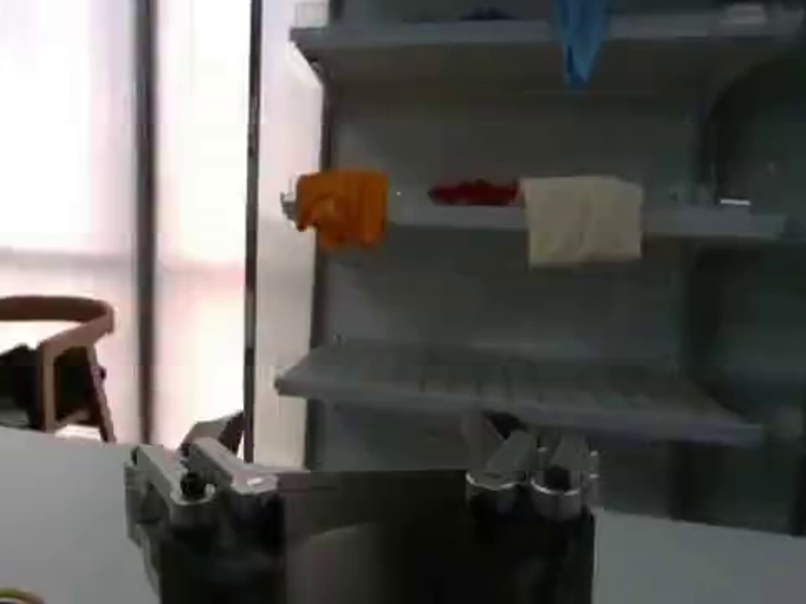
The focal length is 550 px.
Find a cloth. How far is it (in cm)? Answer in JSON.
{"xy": [583, 211], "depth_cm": 98.6}
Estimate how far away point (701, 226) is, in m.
0.968
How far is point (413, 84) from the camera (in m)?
1.331
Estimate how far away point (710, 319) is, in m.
1.245
